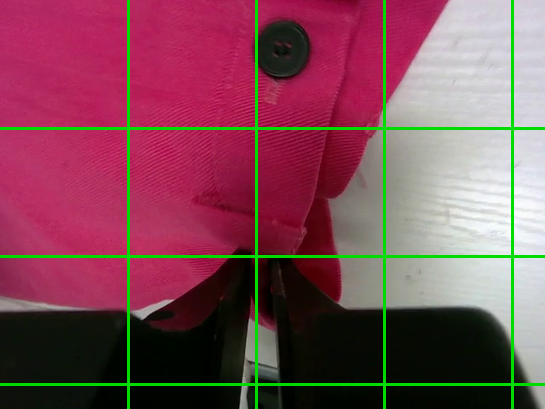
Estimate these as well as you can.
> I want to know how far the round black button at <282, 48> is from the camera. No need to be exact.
12 centimeters or so.
